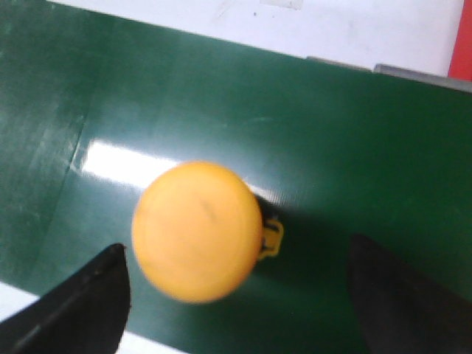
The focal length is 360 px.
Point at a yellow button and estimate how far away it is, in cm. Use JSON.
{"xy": [197, 221], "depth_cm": 10.7}
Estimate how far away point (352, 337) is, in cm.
15.8
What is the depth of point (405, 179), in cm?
16.4
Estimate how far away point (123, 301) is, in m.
0.110
